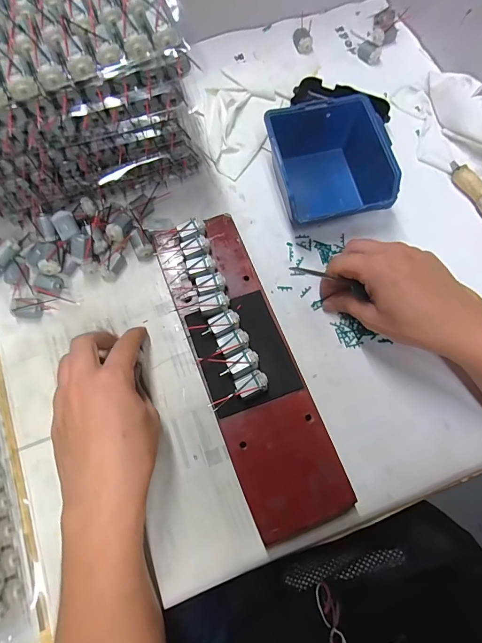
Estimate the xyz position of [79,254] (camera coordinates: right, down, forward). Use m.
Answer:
(-0.154, -0.064, 0.345)

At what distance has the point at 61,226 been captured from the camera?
34.7cm

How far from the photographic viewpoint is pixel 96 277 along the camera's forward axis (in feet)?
1.242

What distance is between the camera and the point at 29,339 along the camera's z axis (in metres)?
0.360

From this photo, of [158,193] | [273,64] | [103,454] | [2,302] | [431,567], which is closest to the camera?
[103,454]

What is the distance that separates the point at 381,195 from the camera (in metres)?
0.371

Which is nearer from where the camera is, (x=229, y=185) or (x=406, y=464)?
(x=406, y=464)

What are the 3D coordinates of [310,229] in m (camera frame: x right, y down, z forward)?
(0.076, -0.101, 0.400)

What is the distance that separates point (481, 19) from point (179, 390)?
0.510 metres

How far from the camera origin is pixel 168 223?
0.384 meters

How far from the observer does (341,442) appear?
33.4 cm

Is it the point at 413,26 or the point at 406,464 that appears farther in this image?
the point at 413,26

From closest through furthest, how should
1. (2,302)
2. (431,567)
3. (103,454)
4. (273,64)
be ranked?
1. (103,454)
2. (431,567)
3. (2,302)
4. (273,64)

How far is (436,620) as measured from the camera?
1.019 ft

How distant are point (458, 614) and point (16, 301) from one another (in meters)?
0.481

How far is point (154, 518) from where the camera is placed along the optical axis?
30.9 centimetres

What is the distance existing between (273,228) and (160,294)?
0.463ft

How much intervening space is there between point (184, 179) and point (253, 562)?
38.6 cm

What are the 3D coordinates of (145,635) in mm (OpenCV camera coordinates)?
(-65, 212, 246)

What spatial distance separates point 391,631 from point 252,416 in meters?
0.227

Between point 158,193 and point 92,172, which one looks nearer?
point 92,172

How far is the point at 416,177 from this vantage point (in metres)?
0.432

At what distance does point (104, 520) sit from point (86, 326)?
18.5cm
